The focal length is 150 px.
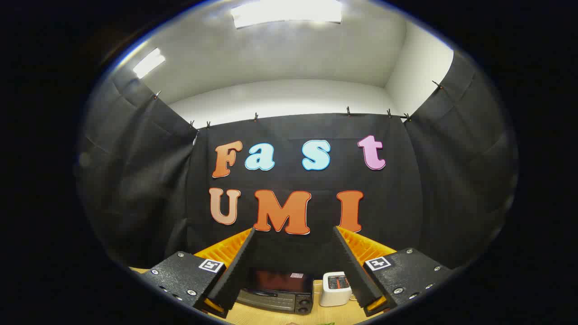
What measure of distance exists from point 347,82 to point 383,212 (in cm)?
231.7

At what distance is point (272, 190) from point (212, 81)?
2527 mm

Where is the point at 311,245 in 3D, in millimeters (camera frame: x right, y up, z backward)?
(99, -489, -715)

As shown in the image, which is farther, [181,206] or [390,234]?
[181,206]

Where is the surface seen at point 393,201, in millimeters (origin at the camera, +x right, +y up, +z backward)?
(601, -228, -726)

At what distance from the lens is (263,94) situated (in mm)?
1940

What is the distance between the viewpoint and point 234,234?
2.631ft

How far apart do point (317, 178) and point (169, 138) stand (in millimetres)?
1234

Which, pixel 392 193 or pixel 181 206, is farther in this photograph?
pixel 181 206

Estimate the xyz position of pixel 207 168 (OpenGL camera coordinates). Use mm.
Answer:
(-680, 4, -1030)

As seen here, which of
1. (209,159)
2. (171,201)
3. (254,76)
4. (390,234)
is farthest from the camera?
(254,76)

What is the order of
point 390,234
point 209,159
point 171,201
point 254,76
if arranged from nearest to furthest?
point 390,234, point 171,201, point 209,159, point 254,76

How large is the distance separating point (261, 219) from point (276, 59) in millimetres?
2337

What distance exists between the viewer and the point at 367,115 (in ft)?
3.301

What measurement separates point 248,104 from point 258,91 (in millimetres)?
344

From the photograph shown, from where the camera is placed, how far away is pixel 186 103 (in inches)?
85.44

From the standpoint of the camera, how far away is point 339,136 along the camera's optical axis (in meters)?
0.956

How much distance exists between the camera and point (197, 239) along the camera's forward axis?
805 millimetres

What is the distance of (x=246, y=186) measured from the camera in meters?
0.915

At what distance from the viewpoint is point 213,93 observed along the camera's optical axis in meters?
2.134

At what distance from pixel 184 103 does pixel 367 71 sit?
11.698ft

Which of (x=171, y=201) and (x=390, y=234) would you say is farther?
(x=171, y=201)

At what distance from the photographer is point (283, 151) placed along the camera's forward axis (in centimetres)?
97.3
